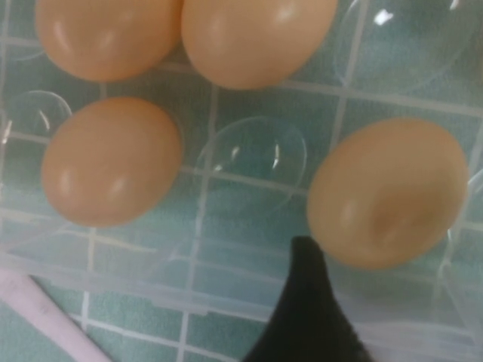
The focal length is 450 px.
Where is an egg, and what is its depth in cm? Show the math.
Pixel: (388, 192)
Edge pixels: (328, 253), (449, 132)
Size in the image = √((449 − 328)² + (253 − 132)²) = 171 px
Physical size ≈ 5.0 cm
Depth = focal length × physical size / size in the image = 450 × 5.0 / 171 = 13.2 cm
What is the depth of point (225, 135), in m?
0.178
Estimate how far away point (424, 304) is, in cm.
17.1
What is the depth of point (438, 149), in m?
0.128
